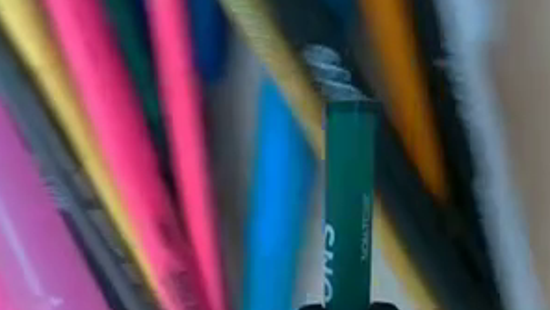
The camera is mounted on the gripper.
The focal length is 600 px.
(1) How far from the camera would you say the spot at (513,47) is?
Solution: approx. 5.0in
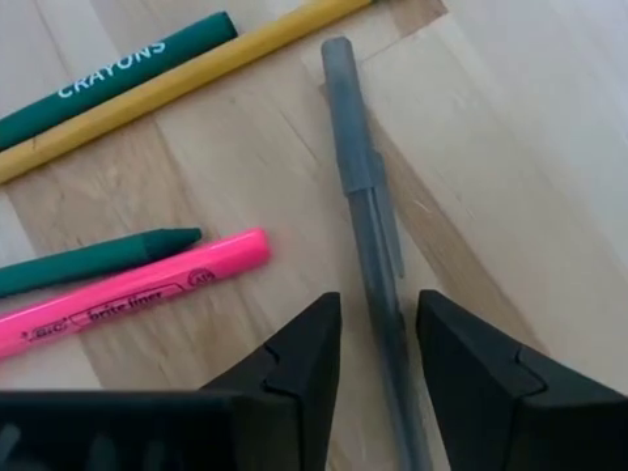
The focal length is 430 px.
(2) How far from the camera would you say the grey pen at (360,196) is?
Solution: approx. 3.8in
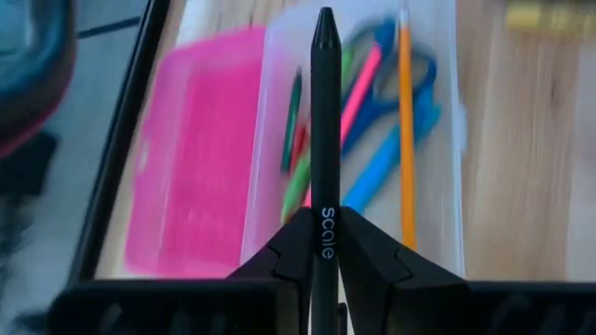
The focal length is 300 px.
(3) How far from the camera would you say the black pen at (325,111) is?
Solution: approx. 3.6in
